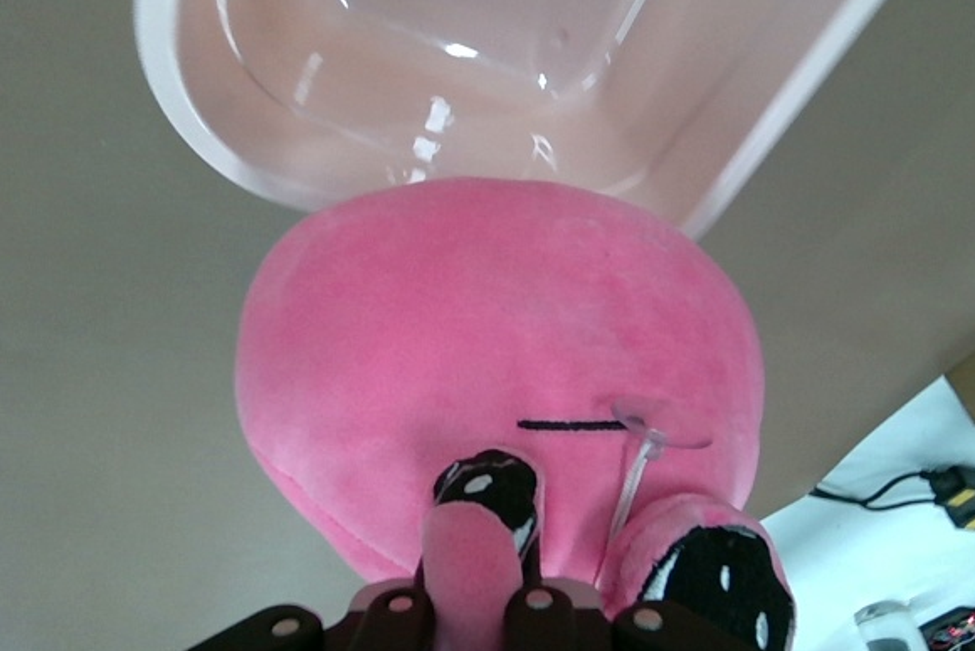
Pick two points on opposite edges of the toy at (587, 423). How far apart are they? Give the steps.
Real size ≈ 15.5 cm
Opposite edges: (271, 478), (761, 393)
Size in the image = √((761 - 271)² + (478 - 393)²) = 497 px
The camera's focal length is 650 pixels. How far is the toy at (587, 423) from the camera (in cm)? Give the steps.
Depth = focal length · real size / size in the image = 650 · 15.5 / 497 = 20.3 cm
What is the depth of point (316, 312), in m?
0.20
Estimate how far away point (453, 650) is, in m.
0.11
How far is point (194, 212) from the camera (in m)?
0.43
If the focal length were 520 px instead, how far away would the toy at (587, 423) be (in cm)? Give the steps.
Depth = focal length · real size / size in the image = 520 · 15.5 / 497 = 16.2 cm
